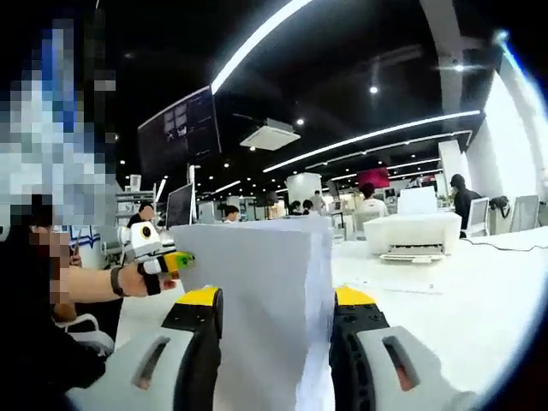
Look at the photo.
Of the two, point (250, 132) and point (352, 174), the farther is point (352, 174).
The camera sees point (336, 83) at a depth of 2.2 m.
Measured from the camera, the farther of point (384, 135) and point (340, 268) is point (384, 135).
